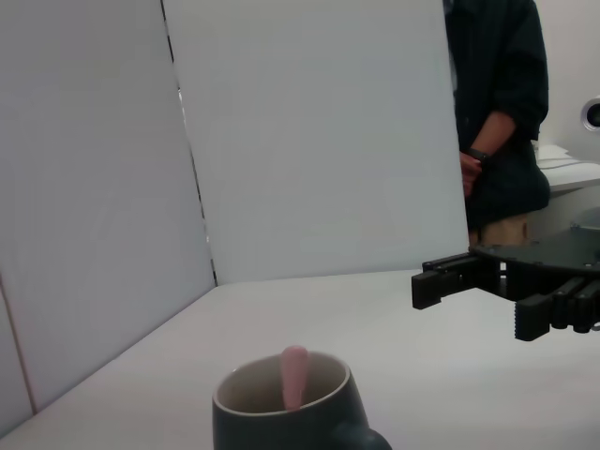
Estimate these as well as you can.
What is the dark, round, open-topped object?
It is a mug with a light interior.
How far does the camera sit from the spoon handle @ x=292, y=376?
0.330 m.
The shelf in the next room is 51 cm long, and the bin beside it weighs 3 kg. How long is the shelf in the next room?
51 cm
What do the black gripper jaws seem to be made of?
Black plastic
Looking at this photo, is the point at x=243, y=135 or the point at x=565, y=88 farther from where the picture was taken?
The point at x=565, y=88.
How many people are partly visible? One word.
One
